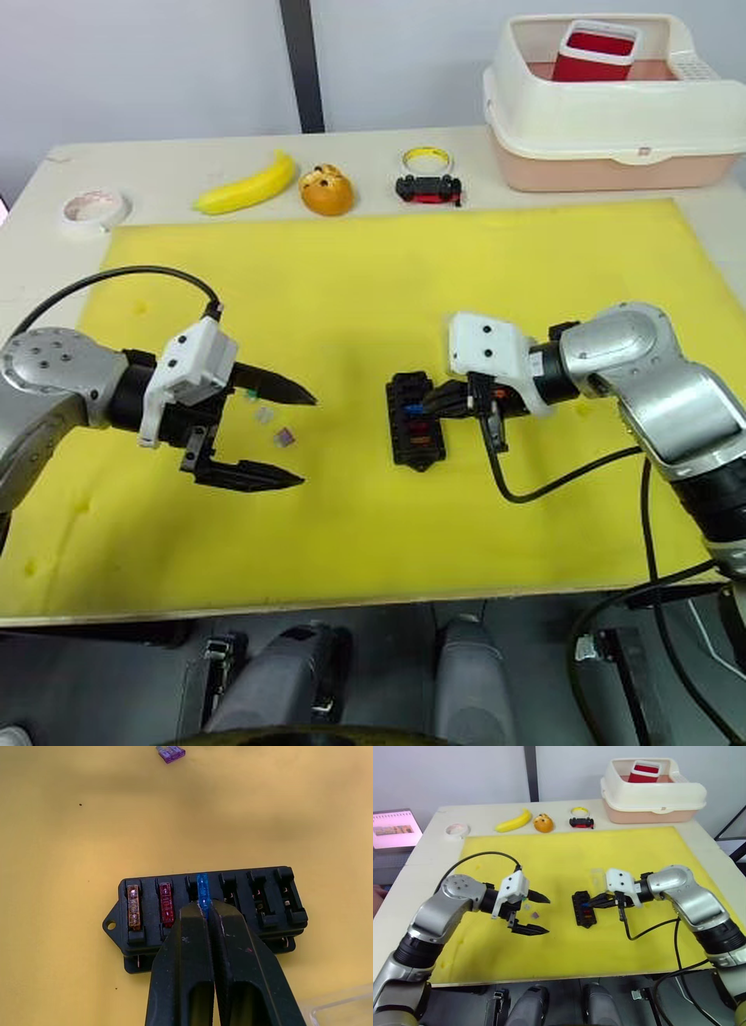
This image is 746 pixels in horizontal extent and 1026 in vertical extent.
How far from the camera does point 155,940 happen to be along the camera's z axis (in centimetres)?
10.9

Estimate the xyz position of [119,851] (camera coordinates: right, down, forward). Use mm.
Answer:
(-41, -21, 148)

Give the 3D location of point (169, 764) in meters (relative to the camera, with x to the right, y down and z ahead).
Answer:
(-0.012, -0.092, 0.183)

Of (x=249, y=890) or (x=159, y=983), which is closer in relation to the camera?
(x=159, y=983)

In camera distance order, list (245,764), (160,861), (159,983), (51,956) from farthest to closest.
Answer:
(245,764) > (160,861) > (51,956) > (159,983)

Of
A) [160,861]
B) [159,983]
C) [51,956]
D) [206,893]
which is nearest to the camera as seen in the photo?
[159,983]

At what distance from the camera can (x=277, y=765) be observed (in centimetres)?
20.1

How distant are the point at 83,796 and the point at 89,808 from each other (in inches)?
0.43

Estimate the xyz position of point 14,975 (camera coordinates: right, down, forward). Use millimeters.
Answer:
(-83, 43, 115)

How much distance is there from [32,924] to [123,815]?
0.085m

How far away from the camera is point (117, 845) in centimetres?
15.0

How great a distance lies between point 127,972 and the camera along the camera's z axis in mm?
122

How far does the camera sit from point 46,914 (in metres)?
0.128

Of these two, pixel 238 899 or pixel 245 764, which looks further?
pixel 245 764

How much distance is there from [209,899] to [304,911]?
0.162ft

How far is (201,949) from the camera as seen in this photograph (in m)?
0.065

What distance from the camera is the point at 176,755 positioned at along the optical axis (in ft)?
0.605

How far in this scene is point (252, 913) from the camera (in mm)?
114

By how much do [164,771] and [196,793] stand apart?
0.030 metres

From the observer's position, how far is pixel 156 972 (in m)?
0.062

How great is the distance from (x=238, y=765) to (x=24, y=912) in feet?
0.594

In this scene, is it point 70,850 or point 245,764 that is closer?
point 70,850
